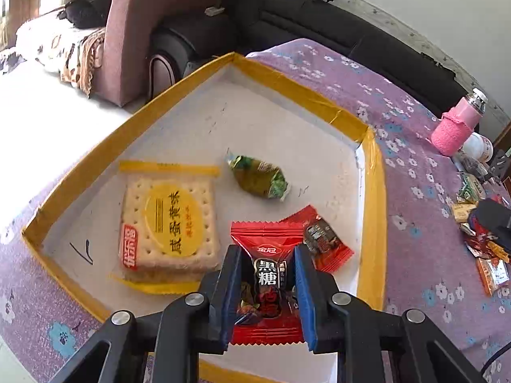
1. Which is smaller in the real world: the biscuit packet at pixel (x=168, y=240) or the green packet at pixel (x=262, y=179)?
green packet
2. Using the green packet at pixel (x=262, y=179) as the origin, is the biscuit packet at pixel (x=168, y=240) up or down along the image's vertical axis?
down
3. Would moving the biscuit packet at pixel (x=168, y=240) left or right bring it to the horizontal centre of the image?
right
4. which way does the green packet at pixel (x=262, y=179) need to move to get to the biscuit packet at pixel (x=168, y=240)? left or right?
left
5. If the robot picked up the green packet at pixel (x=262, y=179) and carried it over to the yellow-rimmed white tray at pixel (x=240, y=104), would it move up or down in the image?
up
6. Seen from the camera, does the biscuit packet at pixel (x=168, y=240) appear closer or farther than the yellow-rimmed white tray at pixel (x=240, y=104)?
closer
